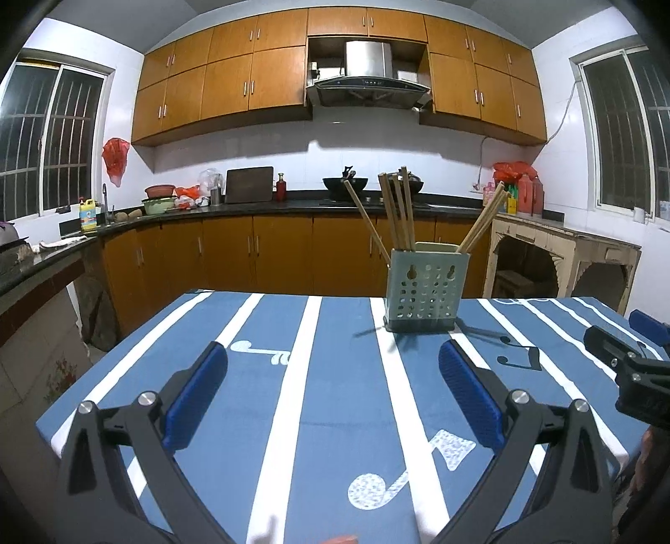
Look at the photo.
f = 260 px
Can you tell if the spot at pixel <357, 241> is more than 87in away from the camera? no
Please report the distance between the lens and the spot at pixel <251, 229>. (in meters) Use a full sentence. Seen from the camera, the spot at pixel <251, 229> lies at a depth of 1.554m.
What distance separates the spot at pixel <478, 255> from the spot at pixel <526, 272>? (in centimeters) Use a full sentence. As the crow flies, the spot at pixel <478, 255> to the spot at pixel <526, 272> is 36.1cm.
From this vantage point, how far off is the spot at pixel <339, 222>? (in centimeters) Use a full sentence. Looking through the camera, the spot at pixel <339, 222> is about 152.4cm away.
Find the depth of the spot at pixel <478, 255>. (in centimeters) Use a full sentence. The estimated depth of the spot at pixel <478, 255> from the camera is 153.1cm.
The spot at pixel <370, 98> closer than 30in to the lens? no
